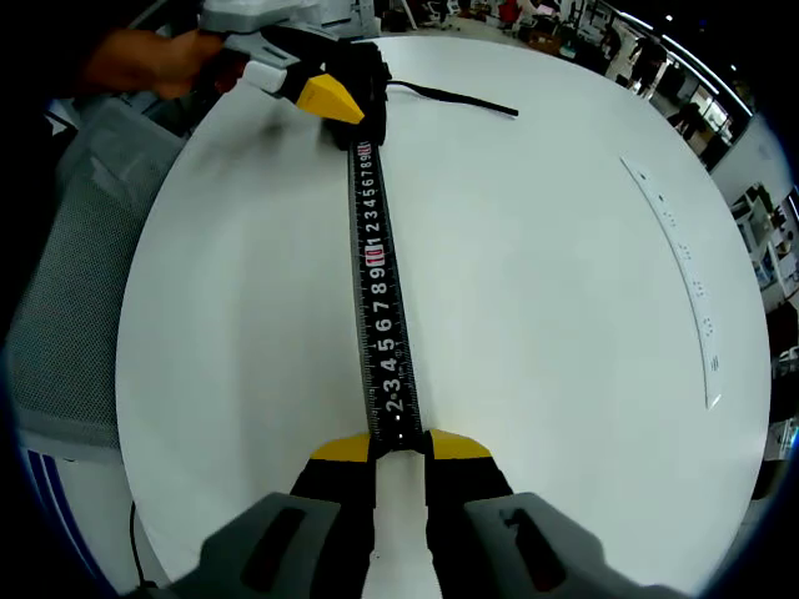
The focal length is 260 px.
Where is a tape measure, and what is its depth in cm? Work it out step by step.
Pixel: (387, 367)
Opposite edges: (354, 300), (400, 293)
Apparent size = sqrt((400 - 354)^2 + (300 - 293)^2) = 47 px
True size ≈ 2.3 cm
Distance from the camera = focal length * true size / apparent size = 260 * 2.3 / 47 = 12.7 cm
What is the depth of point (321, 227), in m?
0.160
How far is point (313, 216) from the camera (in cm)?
16.3
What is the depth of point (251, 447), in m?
0.118
